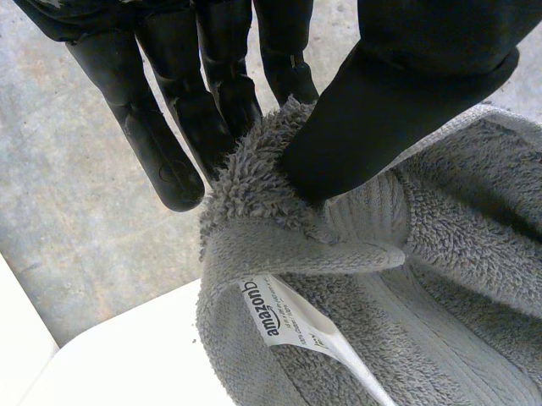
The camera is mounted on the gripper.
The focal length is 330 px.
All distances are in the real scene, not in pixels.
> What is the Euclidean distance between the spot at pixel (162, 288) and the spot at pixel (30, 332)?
20.0 cm
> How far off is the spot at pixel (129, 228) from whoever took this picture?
56.6 cm
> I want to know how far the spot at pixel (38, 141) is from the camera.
51.5 cm
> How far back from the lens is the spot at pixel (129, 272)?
57.7 cm
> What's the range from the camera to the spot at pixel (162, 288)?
59.3 cm
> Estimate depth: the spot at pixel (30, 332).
50.4 cm
